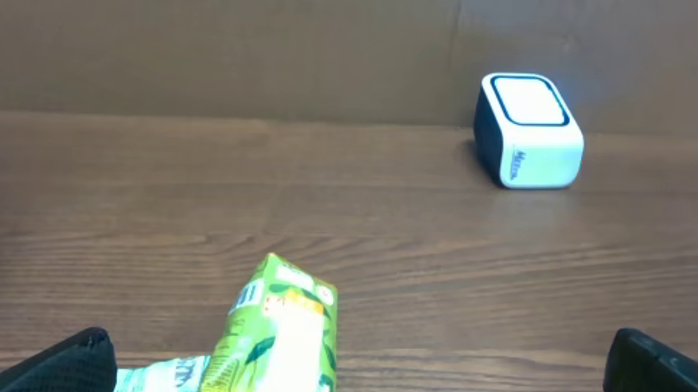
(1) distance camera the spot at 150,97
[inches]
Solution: Approximately 23.8 inches.
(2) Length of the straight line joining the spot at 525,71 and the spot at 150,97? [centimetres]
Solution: I get 48.3 centimetres.
